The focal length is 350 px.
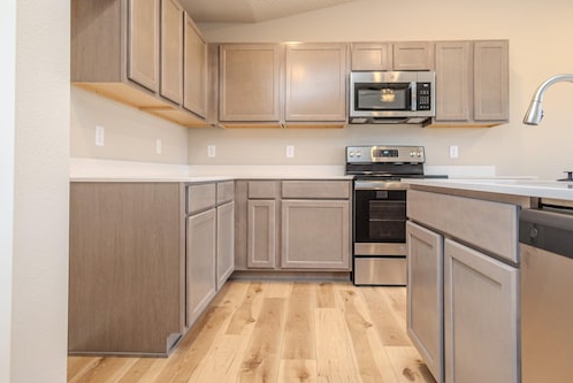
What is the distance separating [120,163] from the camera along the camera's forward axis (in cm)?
225

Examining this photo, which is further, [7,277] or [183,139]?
[183,139]

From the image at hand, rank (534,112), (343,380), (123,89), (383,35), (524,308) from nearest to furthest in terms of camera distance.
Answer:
(524,308), (534,112), (343,380), (123,89), (383,35)

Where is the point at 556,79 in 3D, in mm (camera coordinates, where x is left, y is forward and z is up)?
(-903, 1132, 374)

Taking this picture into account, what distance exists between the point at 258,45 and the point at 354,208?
1.62m

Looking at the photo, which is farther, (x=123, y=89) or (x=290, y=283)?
(x=290, y=283)

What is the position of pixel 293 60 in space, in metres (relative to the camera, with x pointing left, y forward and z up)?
(-0.07, 3.00, 1.14)

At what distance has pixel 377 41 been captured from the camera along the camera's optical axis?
294 cm

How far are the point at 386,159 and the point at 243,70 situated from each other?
1502 mm

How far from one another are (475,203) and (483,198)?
3cm

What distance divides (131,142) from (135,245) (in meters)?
0.94

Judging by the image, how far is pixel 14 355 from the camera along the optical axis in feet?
2.12

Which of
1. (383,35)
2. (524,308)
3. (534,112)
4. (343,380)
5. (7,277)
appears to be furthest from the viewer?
(383,35)

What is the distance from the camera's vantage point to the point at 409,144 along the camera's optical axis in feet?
10.8

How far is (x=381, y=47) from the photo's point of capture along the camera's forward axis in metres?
2.95

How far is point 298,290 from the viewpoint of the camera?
107 inches

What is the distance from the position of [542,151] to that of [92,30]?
367 centimetres

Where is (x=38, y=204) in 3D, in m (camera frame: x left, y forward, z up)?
(0.47, 0.69, -0.02)

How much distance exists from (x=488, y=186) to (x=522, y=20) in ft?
10.5

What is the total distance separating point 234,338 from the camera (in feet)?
6.34

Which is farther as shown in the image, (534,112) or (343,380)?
(343,380)

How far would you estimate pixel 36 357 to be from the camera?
71cm

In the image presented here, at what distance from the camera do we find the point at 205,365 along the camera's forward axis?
1.68 metres
